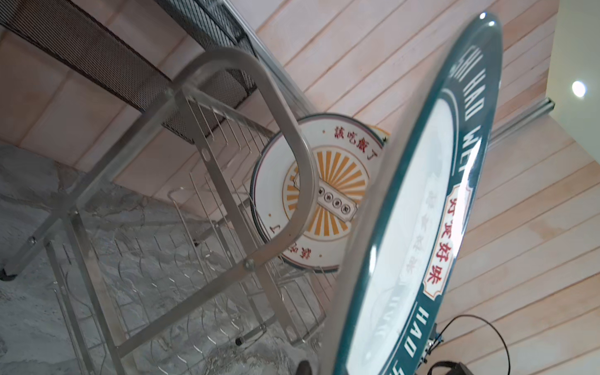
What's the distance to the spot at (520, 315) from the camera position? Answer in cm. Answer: Roughly 67.5 centimeters from the viewpoint.
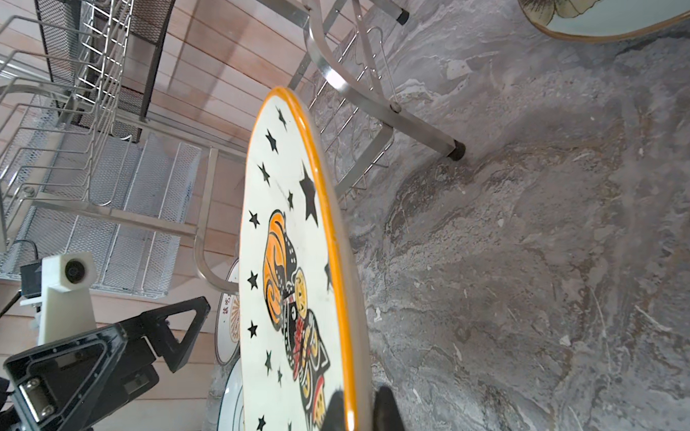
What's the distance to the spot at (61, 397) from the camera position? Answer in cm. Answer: Roughly 26.1 centimeters from the viewpoint.
